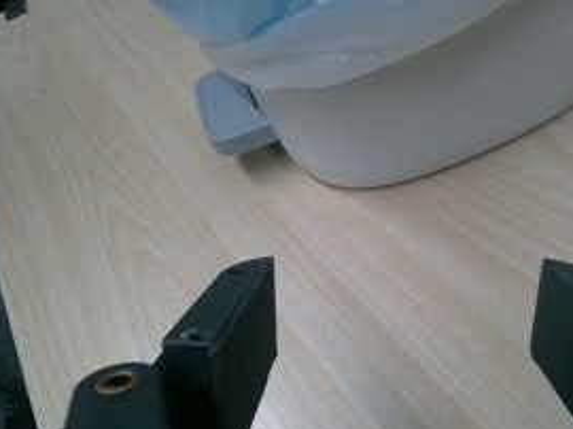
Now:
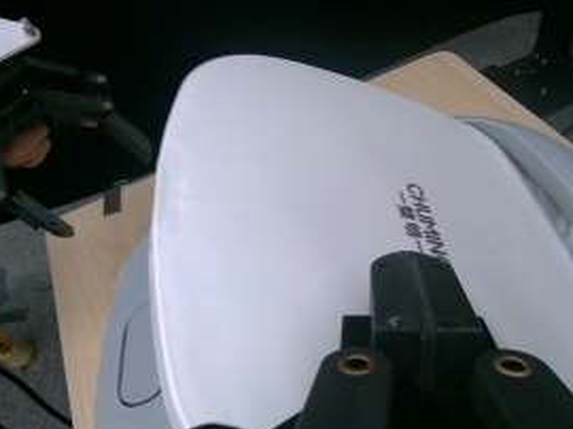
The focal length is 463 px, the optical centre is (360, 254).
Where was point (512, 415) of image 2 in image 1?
on the gripper
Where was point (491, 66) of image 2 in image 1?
out of view
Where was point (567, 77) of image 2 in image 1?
out of view
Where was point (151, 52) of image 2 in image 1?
out of view
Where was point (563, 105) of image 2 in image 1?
out of view
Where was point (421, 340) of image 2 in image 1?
on the gripper
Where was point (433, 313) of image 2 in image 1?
on the gripper
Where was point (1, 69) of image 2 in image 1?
out of view
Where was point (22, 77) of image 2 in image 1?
out of view
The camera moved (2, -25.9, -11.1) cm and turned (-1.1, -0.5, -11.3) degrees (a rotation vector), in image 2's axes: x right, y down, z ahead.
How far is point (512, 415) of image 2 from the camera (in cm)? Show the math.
Same point in image 1: it moves with the camera, so can't triangulate
Depth ≈ 5.9 cm
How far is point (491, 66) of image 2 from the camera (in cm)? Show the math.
Same point in image 1: out of view, so can't triangulate
Depth ≈ 177.6 cm
